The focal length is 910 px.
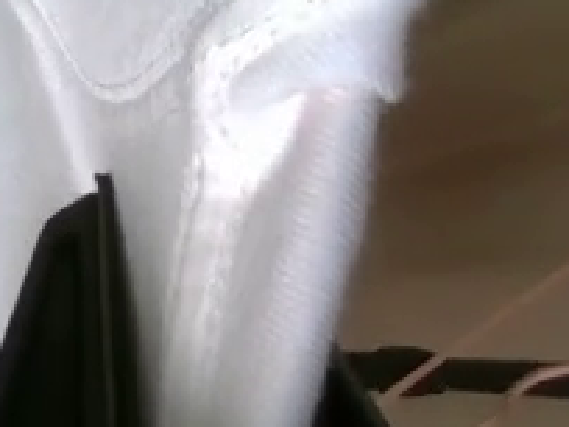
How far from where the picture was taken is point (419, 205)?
0.992 meters

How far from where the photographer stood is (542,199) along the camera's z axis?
83.4 cm

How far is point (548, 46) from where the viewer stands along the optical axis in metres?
0.813

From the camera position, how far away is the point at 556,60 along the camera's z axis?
81.8 cm

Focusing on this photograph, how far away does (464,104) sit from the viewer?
930 mm
